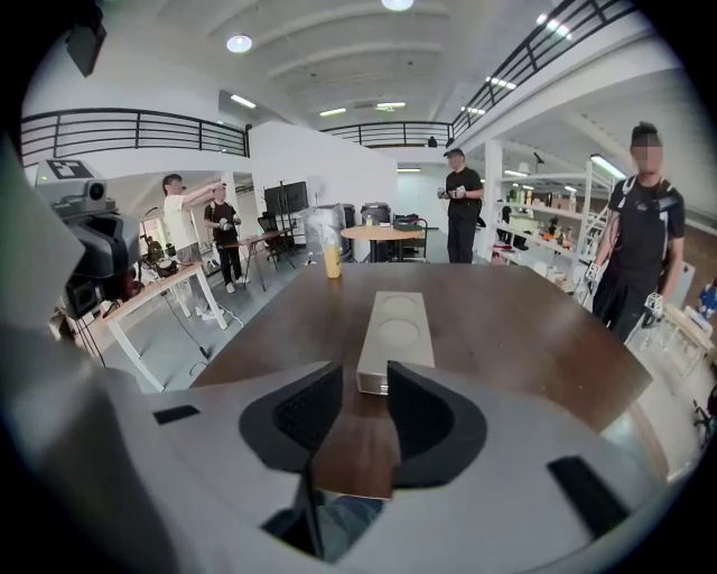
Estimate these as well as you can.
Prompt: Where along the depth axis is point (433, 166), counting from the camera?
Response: 199.9 inches.

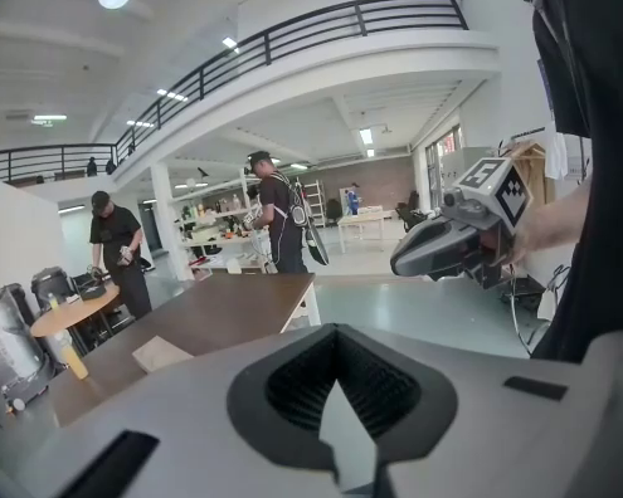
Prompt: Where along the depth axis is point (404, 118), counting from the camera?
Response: 124.5 inches.

